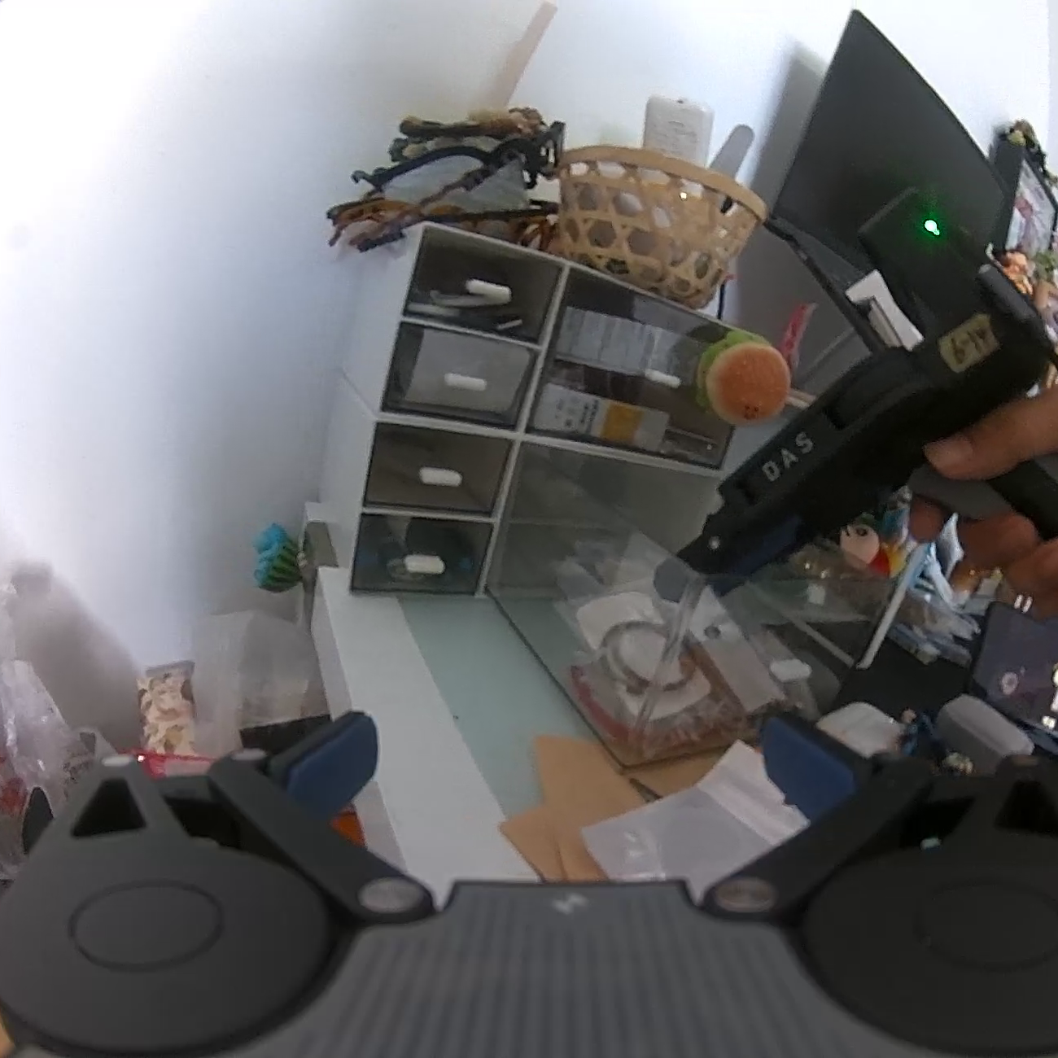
Please work out how wide the drawer at column 417, row 468 is. (Unit: inches) Tell me briefly. It measures about 1.5 inches.
Estimate the distance from the camera to the drawer at column 417, row 468. (Unit: inches) Tell me briefly. About 11.0 inches.
Camera distance of the phone, in inches? Tell me briefly. Close to 13.0 inches.
